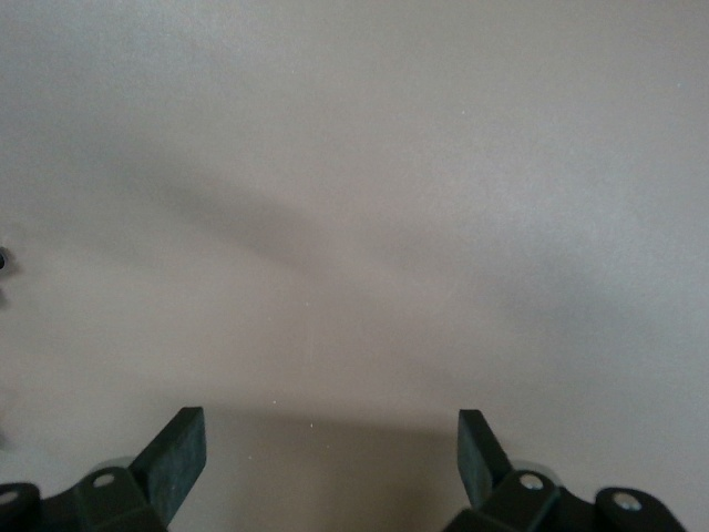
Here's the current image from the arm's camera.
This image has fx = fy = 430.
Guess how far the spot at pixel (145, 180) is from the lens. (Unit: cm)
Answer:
The camera is 28.1 cm from the spot at pixel (145, 180).
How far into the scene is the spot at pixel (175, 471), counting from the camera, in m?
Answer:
Estimated at 0.130 m.
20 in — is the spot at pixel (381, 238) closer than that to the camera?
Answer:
yes
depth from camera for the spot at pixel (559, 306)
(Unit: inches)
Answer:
The depth is 12.6 in.
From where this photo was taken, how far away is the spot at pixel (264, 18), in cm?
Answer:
Looks like 25.5 cm.
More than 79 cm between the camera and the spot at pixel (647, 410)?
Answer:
no
